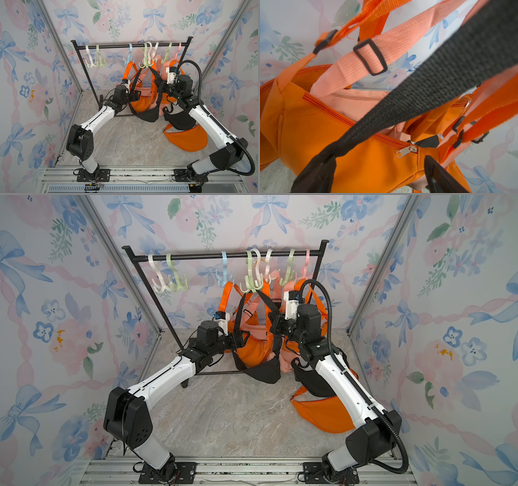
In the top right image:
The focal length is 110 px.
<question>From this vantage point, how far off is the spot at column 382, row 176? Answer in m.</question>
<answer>Roughly 0.182 metres</answer>
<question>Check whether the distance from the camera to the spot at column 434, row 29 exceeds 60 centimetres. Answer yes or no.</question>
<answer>No</answer>
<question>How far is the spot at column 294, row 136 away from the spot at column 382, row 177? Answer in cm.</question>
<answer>Roughly 15.8 centimetres</answer>
